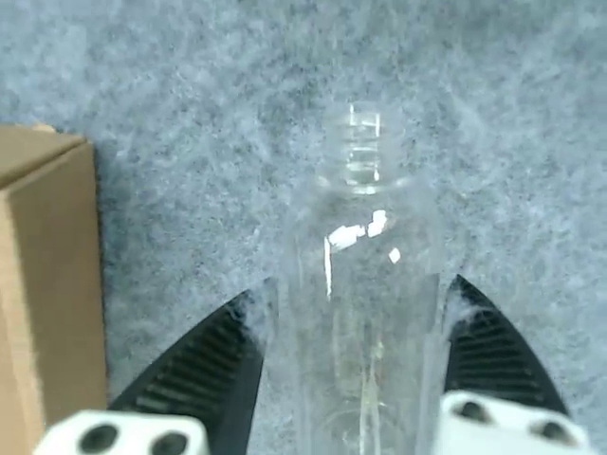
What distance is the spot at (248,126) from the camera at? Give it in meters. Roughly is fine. 0.12
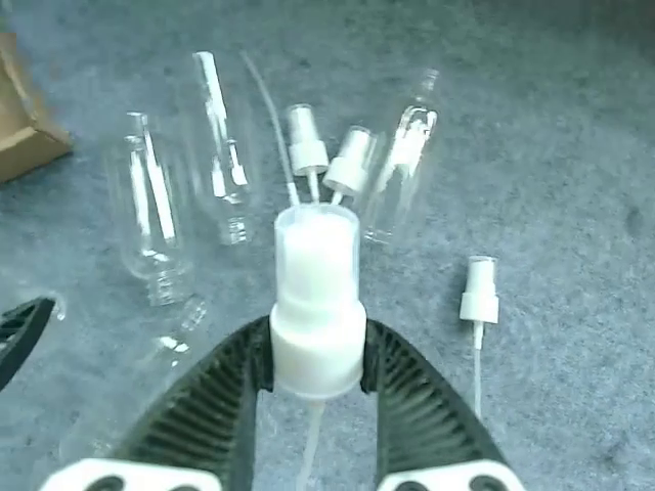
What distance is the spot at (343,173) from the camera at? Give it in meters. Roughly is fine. 0.28
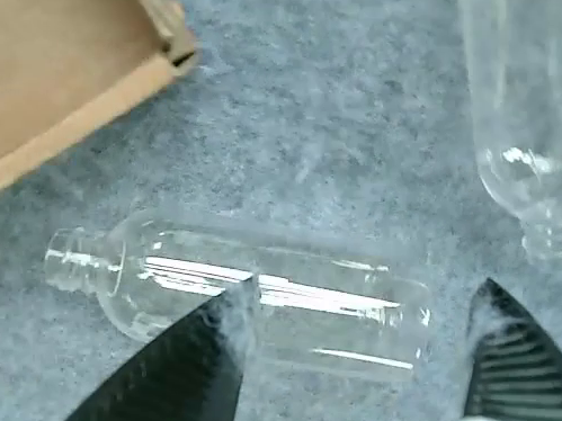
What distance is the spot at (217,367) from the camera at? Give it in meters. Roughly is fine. 0.10
